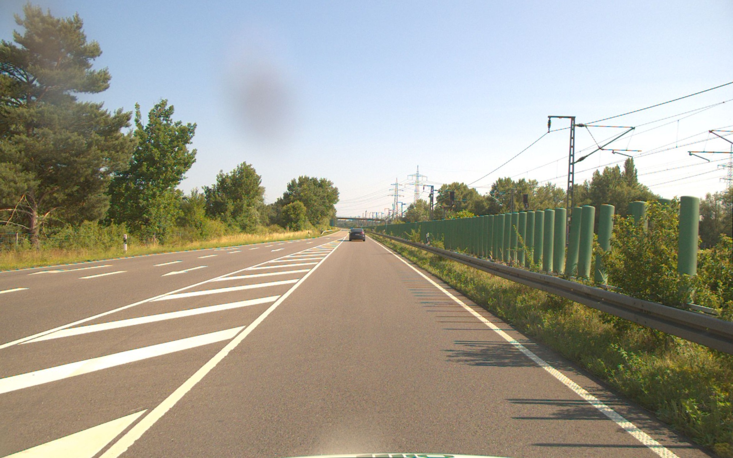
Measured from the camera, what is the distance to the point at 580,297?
31.6 feet

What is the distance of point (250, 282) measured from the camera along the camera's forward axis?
1702cm

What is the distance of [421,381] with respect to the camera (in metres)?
6.12

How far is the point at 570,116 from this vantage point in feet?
121

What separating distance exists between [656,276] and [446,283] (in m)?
10.0

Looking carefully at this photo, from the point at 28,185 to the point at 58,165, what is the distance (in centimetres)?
560

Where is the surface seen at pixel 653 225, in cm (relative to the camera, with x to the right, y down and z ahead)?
(365, 1, 802)

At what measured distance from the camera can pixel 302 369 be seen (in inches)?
264

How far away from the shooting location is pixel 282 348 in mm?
7861

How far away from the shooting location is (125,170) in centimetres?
3289

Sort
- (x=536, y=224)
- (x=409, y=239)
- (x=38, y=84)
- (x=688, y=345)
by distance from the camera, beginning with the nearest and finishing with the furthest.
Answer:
(x=688, y=345), (x=536, y=224), (x=38, y=84), (x=409, y=239)

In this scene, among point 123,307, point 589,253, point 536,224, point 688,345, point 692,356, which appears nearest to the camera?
point 692,356

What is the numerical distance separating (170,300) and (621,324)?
8535 millimetres

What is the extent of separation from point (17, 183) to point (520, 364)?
1053 inches

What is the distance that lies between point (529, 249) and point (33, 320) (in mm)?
9306

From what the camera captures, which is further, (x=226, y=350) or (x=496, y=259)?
(x=496, y=259)

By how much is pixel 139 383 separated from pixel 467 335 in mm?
4741

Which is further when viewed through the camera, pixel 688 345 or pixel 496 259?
pixel 496 259

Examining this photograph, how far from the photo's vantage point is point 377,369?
680cm

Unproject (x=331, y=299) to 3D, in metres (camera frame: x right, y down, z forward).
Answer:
(-0.88, 1.50, 13.14)

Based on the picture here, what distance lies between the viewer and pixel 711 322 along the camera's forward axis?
6.03 meters

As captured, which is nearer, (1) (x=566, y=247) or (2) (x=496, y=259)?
(1) (x=566, y=247)

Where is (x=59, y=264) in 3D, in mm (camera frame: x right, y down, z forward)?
(-12270, 1451, 24162)
